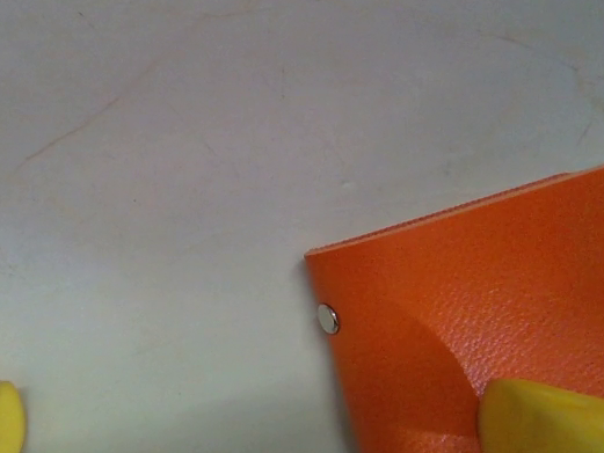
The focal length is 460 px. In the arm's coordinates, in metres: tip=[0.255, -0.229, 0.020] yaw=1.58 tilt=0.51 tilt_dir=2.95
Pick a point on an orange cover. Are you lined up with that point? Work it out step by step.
Orange cover: at (466, 296)
Spot straight below the gripper: (246, 396)
Gap right in the image ≈ 0.043 m
Gap up in the image ≈ 0.023 m
Image right, in the arm's axes = (cos(yaw), sin(yaw)) = (cos(1.58), sin(1.58)) = (-0.009, 1.000)
Image up, in the arm's axes = (-sin(yaw), cos(yaw)) = (-1.000, -0.009)
Move = gap right × image right + gap up × image up = 0.043 × (-0.009, 1.000) + 0.023 × (-1.000, -0.009) = (-0.023, 0.043) m
New position = tip + move = (0.255, -0.229) + (-0.023, 0.043) = (0.232, -0.186) m
Distance to move = √((-0.023)² + 0.043²) = 0.049 m
Lined up (within 0.02 m)? 0.049 ≥ 0.02, so no
